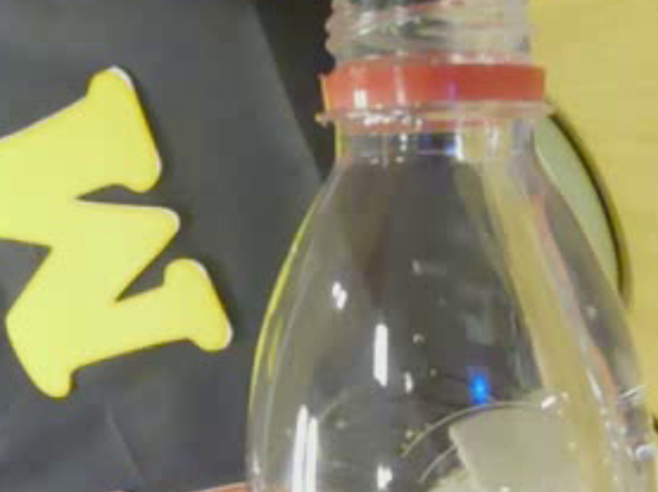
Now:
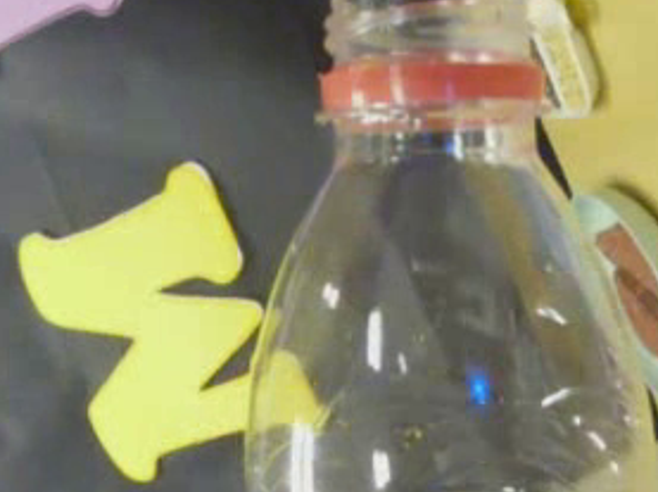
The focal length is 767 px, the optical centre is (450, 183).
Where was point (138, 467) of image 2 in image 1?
[53, 381]
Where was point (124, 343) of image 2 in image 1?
[42, 251]
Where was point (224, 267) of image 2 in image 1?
[142, 174]
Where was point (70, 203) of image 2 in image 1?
out of view
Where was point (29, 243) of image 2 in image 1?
out of view
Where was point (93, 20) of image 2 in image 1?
out of view
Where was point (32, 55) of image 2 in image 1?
out of view
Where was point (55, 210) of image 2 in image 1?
out of view
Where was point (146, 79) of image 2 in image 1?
out of view
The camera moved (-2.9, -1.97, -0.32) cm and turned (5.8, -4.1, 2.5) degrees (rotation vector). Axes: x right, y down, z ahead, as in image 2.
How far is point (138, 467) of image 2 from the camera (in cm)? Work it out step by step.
Same point in image 1: (53, 381)
Lens distortion: too large to triangulate
Depth by eye ≈ 78.1 cm
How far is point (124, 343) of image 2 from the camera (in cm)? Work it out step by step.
Same point in image 1: (42, 251)
Lens distortion: too large to triangulate
Depth by eye ≈ 79.3 cm
